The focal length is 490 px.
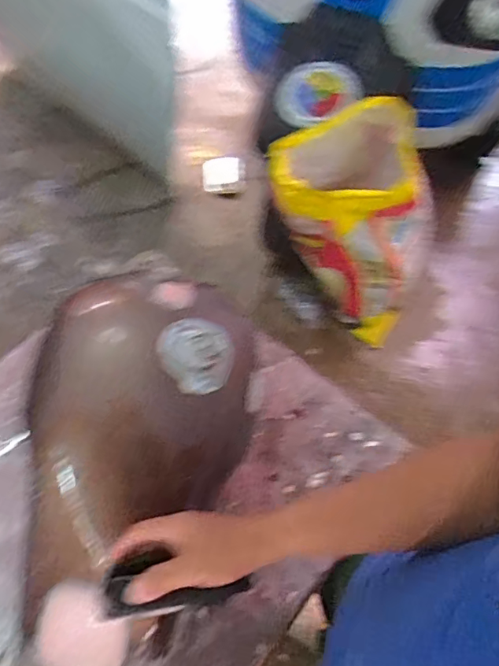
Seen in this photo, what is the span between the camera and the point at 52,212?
190.1 cm

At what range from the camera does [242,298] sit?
1660 mm

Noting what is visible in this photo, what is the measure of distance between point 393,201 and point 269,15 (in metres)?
1.163

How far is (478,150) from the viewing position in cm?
230.8

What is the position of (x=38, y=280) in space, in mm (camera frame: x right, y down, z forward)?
(-761, -188, 1776)

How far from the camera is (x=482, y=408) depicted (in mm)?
1748

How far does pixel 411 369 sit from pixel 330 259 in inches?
20.48

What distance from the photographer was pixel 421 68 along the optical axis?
159.5cm

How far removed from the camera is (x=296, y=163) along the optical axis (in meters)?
1.398

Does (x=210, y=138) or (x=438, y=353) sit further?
(x=210, y=138)

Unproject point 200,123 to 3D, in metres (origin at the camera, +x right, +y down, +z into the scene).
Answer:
(-0.215, -0.918, 2.159)

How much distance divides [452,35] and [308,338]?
3.463 feet

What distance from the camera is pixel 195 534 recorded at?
0.453m

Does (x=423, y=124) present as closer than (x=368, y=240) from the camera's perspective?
No

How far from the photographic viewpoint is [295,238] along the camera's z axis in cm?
139.8

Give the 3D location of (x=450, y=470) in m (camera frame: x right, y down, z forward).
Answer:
(0.192, 0.131, 0.472)

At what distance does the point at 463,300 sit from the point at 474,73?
0.773m

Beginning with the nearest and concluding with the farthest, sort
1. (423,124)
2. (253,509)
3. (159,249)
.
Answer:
(253,509)
(423,124)
(159,249)

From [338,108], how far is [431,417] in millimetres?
1055

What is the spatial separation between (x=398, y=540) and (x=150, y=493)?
0.937ft

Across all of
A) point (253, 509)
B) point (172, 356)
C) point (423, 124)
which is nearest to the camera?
point (172, 356)

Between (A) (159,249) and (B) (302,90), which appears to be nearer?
(B) (302,90)

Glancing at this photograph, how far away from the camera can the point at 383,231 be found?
1417 mm
